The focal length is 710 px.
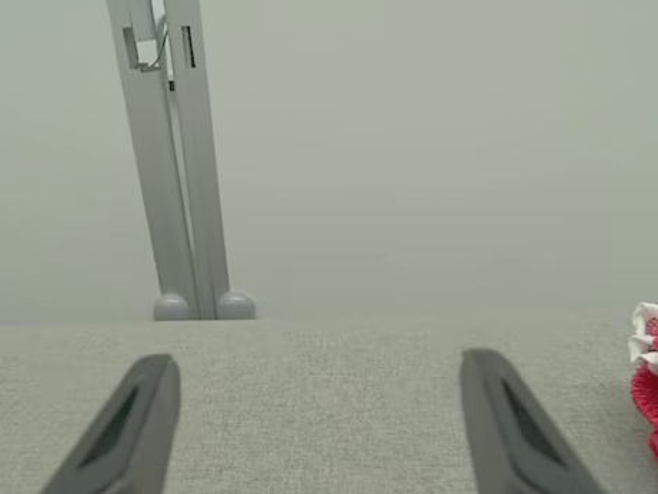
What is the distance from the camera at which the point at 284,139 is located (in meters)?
0.668

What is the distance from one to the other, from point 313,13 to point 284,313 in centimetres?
29.4

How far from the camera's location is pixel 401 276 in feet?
2.360

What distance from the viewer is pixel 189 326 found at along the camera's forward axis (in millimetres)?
417

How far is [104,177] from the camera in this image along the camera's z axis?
26.93 inches

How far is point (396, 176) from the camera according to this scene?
680 millimetres

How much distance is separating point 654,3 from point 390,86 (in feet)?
0.741

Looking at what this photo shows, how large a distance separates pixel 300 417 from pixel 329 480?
4.6cm

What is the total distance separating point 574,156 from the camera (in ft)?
2.195

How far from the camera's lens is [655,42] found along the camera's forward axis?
63.0 centimetres

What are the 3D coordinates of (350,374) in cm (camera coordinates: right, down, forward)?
(1.1, 6.6, 35.9)

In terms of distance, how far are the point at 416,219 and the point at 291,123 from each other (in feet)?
0.493

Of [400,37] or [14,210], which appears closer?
[400,37]

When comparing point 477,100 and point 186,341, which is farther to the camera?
point 477,100

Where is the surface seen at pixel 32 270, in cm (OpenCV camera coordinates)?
(-31.0, 2.5, 72.4)

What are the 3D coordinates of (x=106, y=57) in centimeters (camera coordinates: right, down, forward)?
(-19.9, -16.9, 64.2)

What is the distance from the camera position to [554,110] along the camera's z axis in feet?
2.145

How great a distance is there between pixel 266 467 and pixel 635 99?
0.515 m

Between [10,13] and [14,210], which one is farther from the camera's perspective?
[14,210]

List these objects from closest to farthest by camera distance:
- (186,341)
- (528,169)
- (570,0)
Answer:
1. (186,341)
2. (570,0)
3. (528,169)

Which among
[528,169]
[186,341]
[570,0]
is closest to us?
[186,341]

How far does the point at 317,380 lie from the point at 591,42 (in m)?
0.432

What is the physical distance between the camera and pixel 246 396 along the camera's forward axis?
1.120 feet
